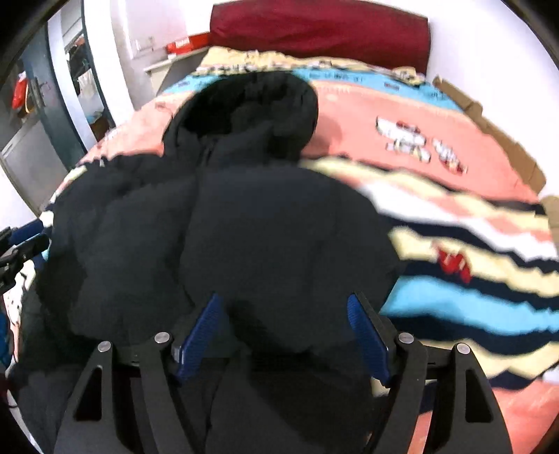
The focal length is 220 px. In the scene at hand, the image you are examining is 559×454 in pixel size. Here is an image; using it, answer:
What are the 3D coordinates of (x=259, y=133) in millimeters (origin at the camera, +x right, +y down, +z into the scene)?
(-38, -162, 304)

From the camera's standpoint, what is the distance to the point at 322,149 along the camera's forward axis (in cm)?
38.7

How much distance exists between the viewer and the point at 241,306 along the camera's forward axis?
0.468ft

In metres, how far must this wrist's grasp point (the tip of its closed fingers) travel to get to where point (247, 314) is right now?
0.033

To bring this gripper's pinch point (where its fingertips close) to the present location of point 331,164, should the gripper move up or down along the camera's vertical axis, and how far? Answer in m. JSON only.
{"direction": "up", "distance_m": 0.160}

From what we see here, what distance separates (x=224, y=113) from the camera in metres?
0.383

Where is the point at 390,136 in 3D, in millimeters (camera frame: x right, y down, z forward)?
(260, -249, 440)

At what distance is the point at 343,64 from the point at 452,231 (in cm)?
115.7

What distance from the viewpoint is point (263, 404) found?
117 millimetres

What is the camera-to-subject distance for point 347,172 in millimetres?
322

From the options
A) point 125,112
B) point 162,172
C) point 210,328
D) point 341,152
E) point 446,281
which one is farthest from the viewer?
point 125,112

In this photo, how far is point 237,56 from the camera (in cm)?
98.8

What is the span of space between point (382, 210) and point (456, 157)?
378 millimetres

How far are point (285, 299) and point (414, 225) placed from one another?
0.709 feet

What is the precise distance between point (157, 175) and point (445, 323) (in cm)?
43.5

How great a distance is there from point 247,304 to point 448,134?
72.9cm

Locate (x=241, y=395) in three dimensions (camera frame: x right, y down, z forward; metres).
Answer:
(-0.030, 0.112, 0.121)

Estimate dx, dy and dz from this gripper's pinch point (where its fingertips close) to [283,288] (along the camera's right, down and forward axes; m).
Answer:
(-0.001, -0.002, 0.017)

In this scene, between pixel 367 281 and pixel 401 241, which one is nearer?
pixel 367 281

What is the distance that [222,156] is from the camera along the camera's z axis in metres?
0.308

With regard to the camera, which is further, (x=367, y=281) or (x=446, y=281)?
(x=446, y=281)

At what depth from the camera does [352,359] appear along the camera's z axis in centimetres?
13.4

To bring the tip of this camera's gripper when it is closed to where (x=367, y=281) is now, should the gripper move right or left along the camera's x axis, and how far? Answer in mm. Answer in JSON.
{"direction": "right", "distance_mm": 61}

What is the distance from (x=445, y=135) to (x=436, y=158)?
19.2 cm

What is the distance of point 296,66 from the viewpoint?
34.46 inches

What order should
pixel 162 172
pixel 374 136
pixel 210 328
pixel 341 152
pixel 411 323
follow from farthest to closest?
1. pixel 374 136
2. pixel 341 152
3. pixel 162 172
4. pixel 411 323
5. pixel 210 328

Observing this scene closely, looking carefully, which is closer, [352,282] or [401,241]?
[352,282]
